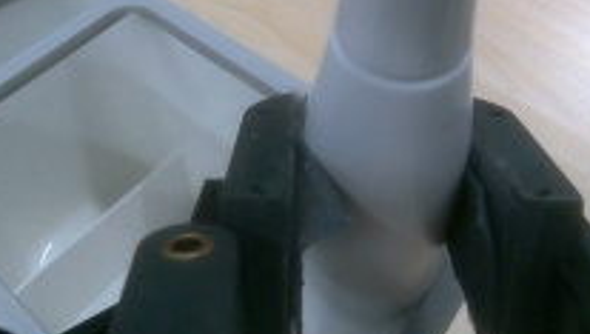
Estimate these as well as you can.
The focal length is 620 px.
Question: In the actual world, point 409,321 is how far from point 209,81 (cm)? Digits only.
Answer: 9.0

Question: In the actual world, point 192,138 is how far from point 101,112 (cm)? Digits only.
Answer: 2.9

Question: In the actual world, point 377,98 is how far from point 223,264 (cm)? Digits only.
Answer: 2.9

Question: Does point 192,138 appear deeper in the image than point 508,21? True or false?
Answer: False

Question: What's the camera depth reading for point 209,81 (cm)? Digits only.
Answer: 16.3

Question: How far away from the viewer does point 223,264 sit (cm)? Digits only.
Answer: 6.7

